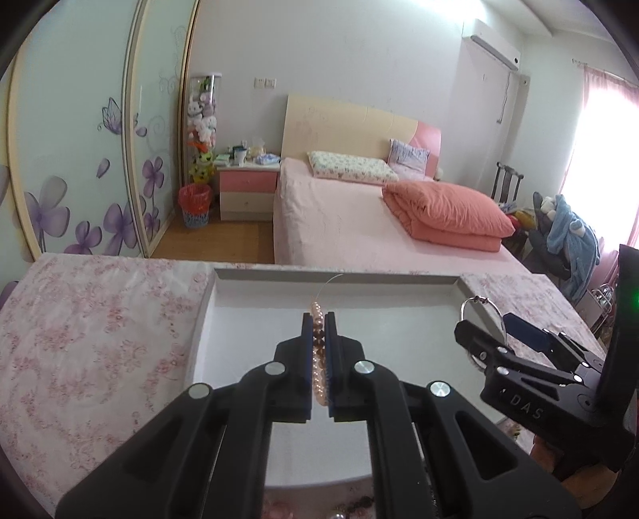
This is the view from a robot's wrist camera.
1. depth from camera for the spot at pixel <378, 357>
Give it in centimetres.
23
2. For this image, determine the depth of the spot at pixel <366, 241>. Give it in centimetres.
105
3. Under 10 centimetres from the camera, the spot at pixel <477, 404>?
nope
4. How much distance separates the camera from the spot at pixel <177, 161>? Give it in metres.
1.70
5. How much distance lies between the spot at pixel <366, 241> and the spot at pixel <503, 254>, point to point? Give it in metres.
0.95
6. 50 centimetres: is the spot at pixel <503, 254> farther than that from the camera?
yep
